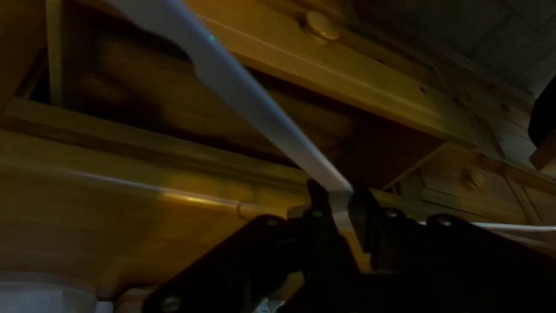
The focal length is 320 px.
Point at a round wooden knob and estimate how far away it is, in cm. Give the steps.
Pixel: (321, 27)
Opposite edges: (306, 14), (336, 39)
Size in pixels = √((336 − 306)² + (39 − 14)²) = 39 px
Physical size ≈ 4.2 cm
Distance from the camera = focal length × physical size / size in pixels = 320 × 4.2 / 39 = 34.5 cm
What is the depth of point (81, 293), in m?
0.43
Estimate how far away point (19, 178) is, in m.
0.24
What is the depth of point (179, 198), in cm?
28.9
